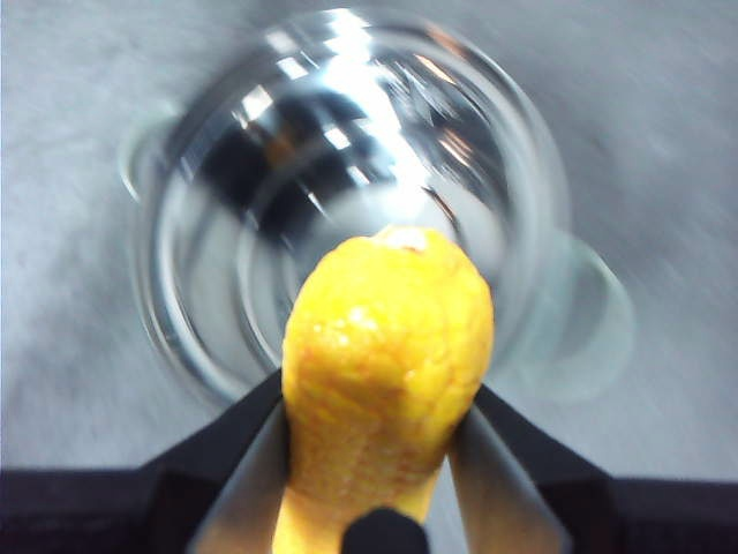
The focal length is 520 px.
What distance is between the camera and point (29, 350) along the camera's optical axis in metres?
0.47

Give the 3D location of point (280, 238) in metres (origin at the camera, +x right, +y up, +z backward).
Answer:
(-0.073, 0.028, -0.387)

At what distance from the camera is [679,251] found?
0.36 metres

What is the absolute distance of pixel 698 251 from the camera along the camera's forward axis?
0.35m

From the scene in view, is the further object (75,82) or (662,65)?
(75,82)

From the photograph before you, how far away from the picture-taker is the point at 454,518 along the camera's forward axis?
0.35 m

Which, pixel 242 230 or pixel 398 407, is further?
pixel 242 230

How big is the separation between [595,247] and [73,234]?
1.491 ft

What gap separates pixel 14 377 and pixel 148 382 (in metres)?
0.14

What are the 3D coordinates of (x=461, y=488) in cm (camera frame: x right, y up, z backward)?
(1.8, -4.5, -11.1)

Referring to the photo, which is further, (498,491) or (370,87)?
(370,87)

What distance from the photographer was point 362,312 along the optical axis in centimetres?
8.8

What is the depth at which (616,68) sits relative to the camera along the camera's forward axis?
0.40m

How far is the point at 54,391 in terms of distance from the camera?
450 millimetres

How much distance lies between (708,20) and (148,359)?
516 mm

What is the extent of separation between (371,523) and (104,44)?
60.4 centimetres

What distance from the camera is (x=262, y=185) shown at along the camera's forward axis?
37.9 cm
